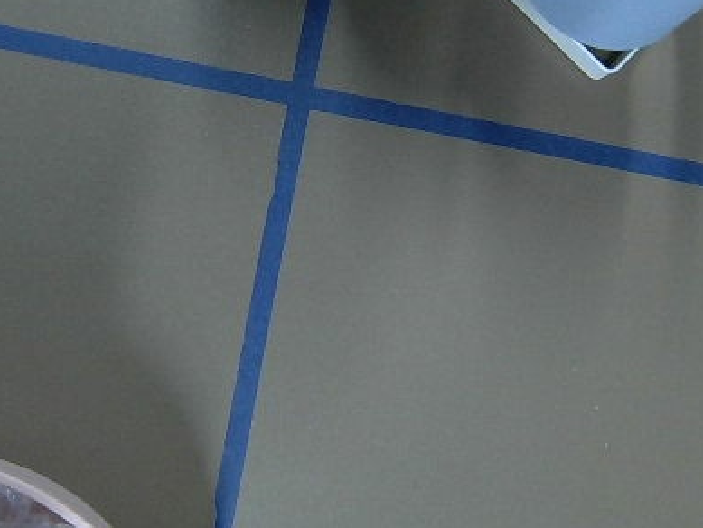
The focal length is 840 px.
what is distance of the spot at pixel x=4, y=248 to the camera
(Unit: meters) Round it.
About 0.35m.
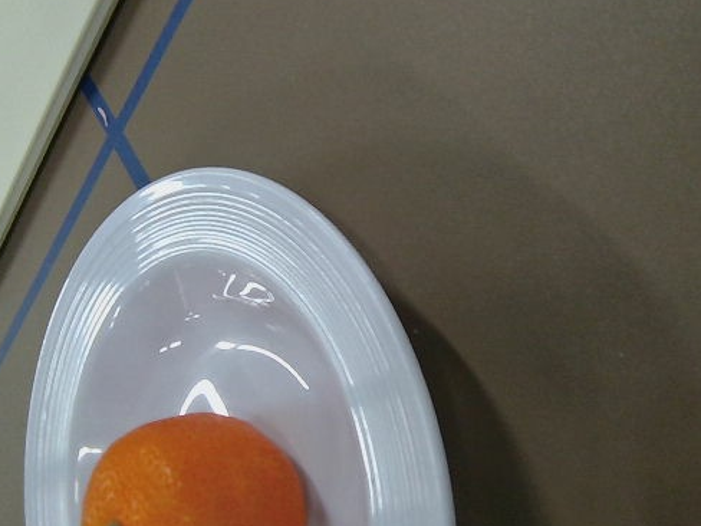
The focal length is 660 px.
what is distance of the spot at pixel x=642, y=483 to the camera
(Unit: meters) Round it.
About 0.16m.
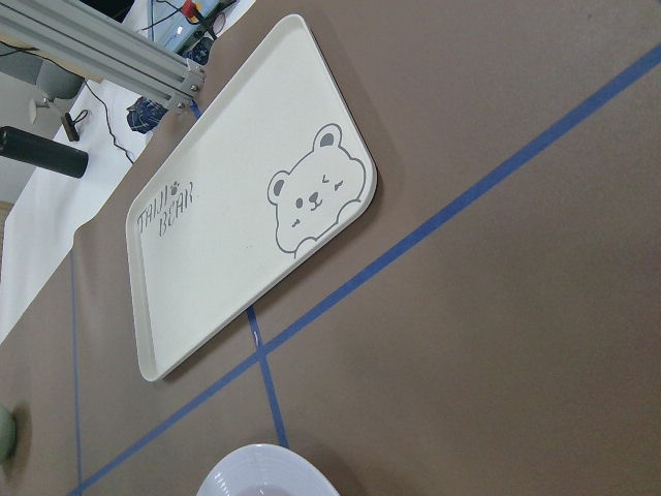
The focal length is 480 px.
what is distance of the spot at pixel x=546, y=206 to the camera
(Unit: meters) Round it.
About 0.29m.
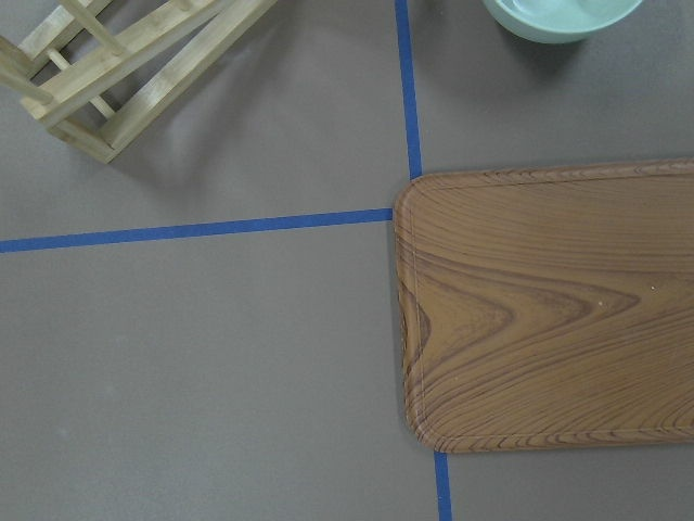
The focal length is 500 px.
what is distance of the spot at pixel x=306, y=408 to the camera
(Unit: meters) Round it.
About 0.41m.
